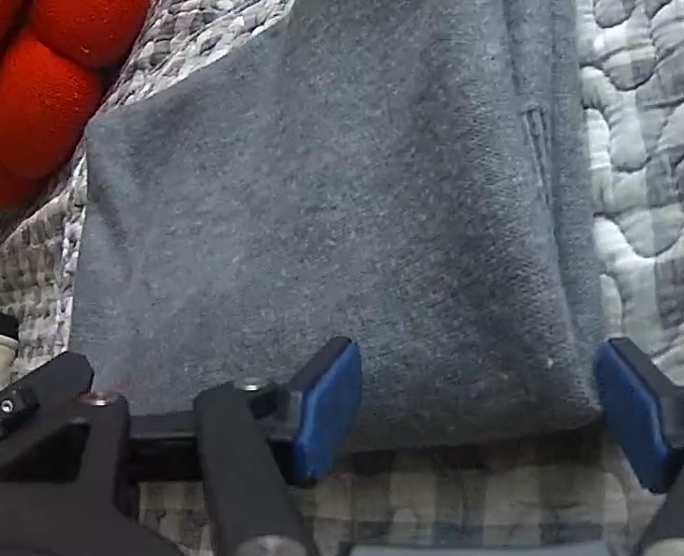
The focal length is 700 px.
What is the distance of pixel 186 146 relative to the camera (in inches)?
11.98

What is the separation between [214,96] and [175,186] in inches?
1.69

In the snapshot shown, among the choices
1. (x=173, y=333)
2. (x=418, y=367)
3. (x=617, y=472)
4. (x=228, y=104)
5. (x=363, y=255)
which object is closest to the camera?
(x=617, y=472)

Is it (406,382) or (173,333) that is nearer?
(406,382)

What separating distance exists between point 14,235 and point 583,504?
549 mm

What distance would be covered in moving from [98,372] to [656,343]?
0.731 feet

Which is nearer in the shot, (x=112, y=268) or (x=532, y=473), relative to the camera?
(x=532, y=473)

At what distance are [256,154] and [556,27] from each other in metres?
0.12

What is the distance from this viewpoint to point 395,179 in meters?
0.19

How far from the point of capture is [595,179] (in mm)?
174

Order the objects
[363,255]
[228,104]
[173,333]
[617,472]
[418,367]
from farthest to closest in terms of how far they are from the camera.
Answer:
[228,104] > [173,333] > [363,255] > [418,367] > [617,472]

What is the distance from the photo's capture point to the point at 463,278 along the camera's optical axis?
0.16 m

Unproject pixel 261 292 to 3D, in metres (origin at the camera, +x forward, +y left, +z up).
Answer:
(0.220, 0.026, -0.005)

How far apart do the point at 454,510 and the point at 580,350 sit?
5.6 centimetres

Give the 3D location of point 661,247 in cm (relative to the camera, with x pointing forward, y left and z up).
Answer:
(15.4, -7.6, 0.6)

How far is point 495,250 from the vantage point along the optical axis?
0.16m

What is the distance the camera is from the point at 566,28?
19.1 cm

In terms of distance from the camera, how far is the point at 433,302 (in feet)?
0.55

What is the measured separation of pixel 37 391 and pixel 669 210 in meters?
0.23

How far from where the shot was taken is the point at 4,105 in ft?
1.90

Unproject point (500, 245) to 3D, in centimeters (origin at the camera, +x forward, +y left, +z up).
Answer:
(15.6, -3.6, 0.7)

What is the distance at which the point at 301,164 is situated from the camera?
0.752 feet

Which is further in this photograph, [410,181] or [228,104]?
[228,104]
